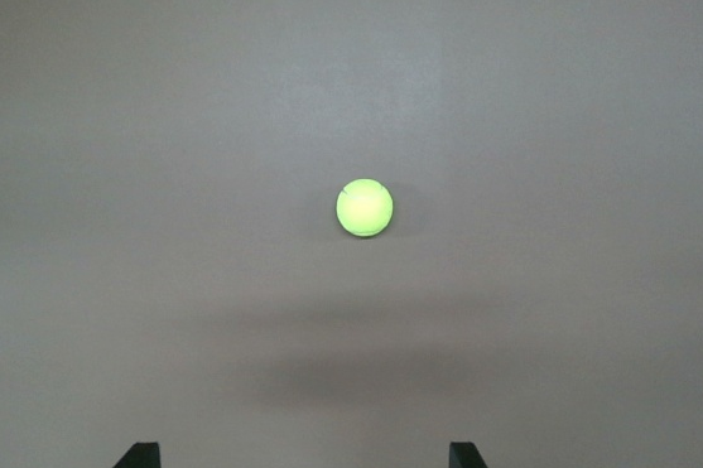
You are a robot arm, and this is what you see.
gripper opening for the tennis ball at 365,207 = 7 cm
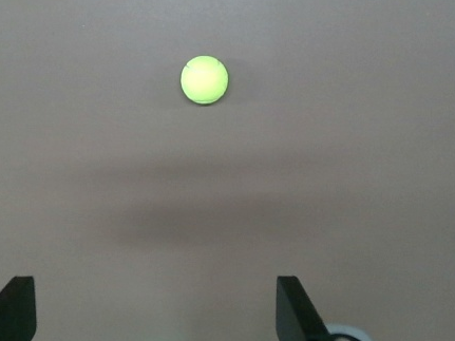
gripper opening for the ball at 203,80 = 7 cm
